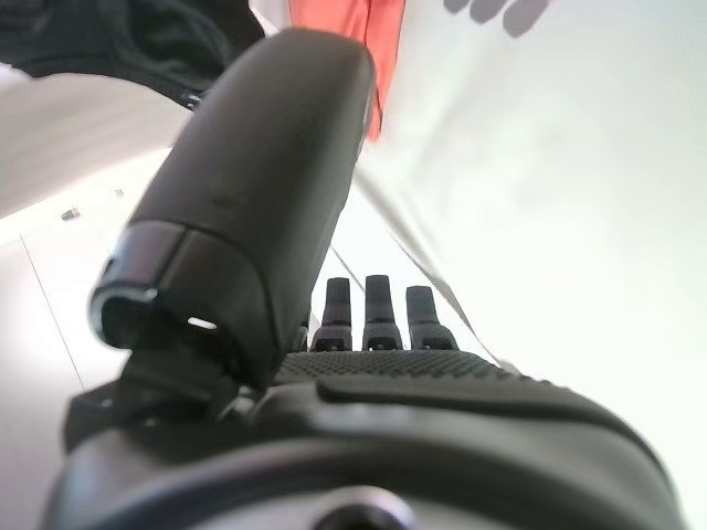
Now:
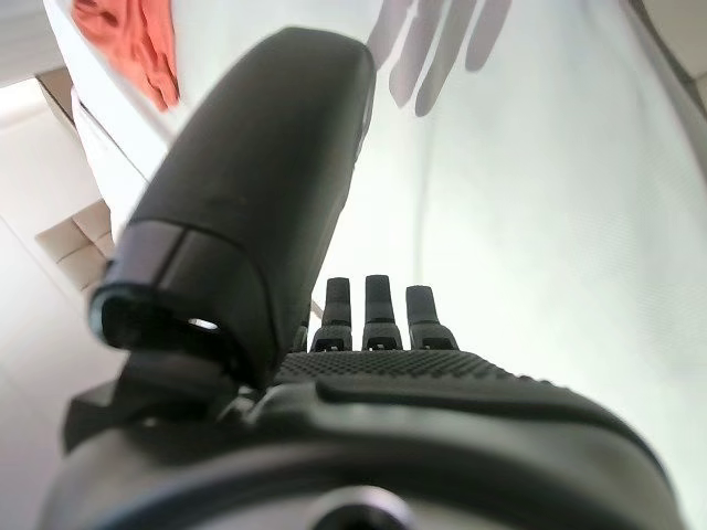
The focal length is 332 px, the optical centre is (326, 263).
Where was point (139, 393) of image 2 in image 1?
on the gripper
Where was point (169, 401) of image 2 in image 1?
on the gripper
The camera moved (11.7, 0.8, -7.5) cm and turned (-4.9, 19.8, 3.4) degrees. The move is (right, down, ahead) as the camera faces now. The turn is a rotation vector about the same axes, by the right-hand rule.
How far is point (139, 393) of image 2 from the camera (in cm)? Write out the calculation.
Same point in image 1: it moves with the camera, so can't triangulate
Estimated depth ≈ 5.0 cm
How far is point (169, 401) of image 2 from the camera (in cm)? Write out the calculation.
Same point in image 1: it moves with the camera, so can't triangulate
Estimated depth ≈ 5.0 cm
